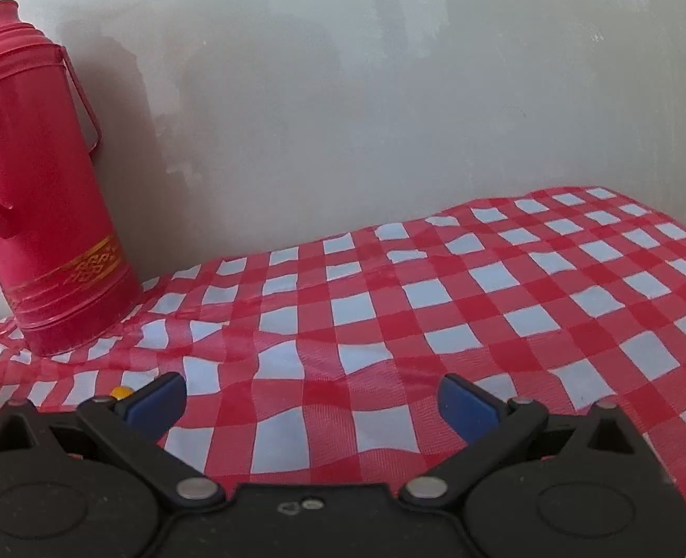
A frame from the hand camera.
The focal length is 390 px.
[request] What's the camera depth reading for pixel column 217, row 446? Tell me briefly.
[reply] Pixel column 217, row 446 sits about 0.186 m away.
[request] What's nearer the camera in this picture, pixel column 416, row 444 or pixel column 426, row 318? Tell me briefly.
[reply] That would be pixel column 416, row 444.
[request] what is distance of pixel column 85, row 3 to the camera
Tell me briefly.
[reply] Somewhere near 0.283 m.
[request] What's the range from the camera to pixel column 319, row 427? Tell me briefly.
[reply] I'd say 0.183 m.
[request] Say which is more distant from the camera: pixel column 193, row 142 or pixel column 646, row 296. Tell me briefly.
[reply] Pixel column 193, row 142 is the farther one.
